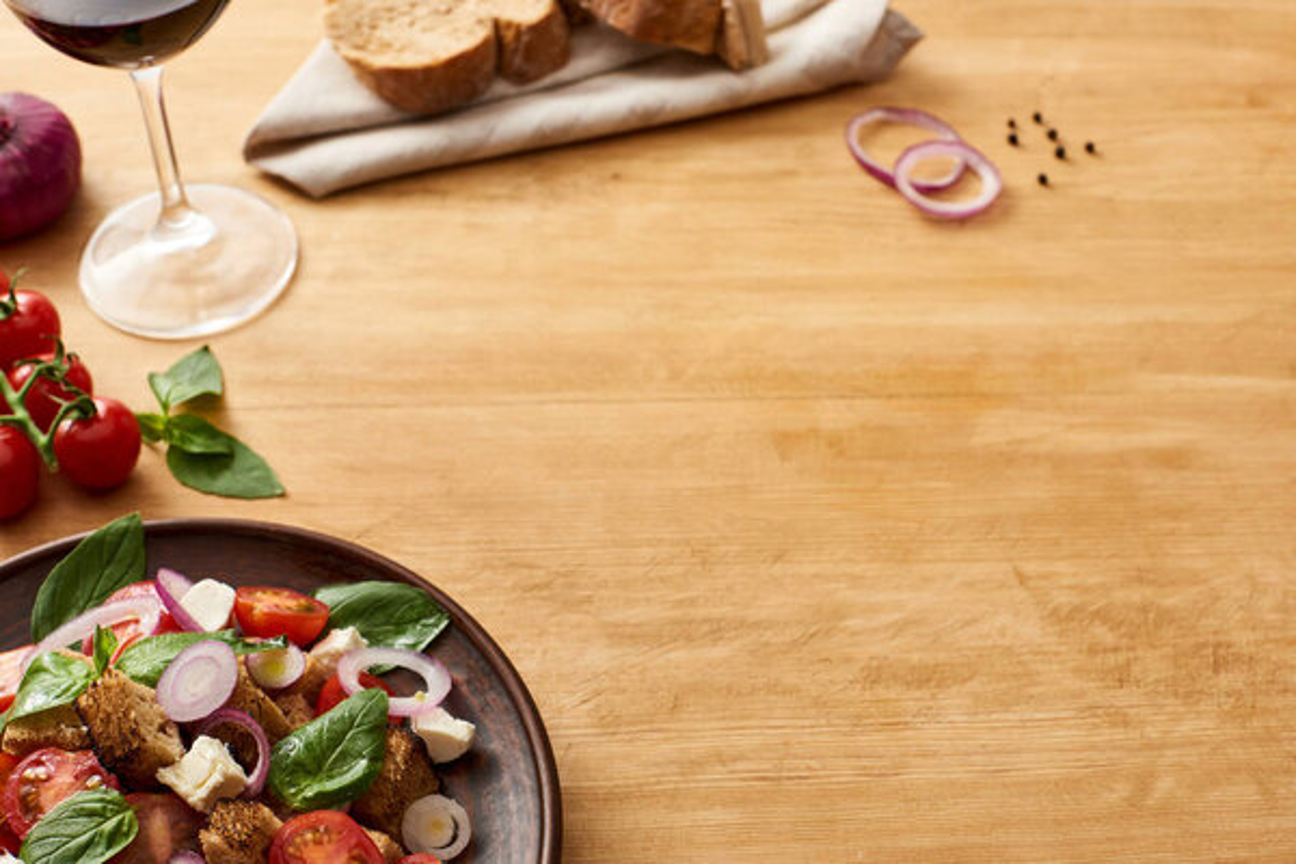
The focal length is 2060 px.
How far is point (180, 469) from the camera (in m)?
0.747
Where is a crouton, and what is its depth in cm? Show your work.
Location: (128, 729)
Opposite edges: (96, 681), (156, 787)
Size in the image = sqrt((156 - 96)**2 + (787 - 681)**2) = 122 px
Real size ~ 3.4 cm
Distance = focal length * real size / size in the image = 2060 * 3.4 / 122 = 57.4 cm
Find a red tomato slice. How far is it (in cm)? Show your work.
Location: (135, 625)
Opposite edges: (83, 651), (160, 599)
Size in the image = sqrt((160 - 83)**2 + (651 - 599)**2) = 93 px
Real size ~ 2.9 cm
Distance = focal length * real size / size in the image = 2060 * 2.9 / 93 = 64.2 cm
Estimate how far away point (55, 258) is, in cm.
82.8
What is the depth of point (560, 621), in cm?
71.1
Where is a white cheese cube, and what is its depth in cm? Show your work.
Location: (206, 774)
Opposite edges: (158, 778), (243, 772)
Size in the image = sqrt((243 - 158)**2 + (778 - 772)**2) = 85 px
Real size ~ 2.4 cm
Distance = focal length * real size / size in the image = 2060 * 2.4 / 85 = 58.2 cm
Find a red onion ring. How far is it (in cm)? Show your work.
Location: (93, 621)
Opposite edges: (22, 662), (156, 603)
Size in the image = sqrt((156 - 22)**2 + (662 - 603)**2) = 146 px
Real size ~ 4.5 cm
Distance = focal length * real size / size in the image = 2060 * 4.5 / 146 = 63.5 cm
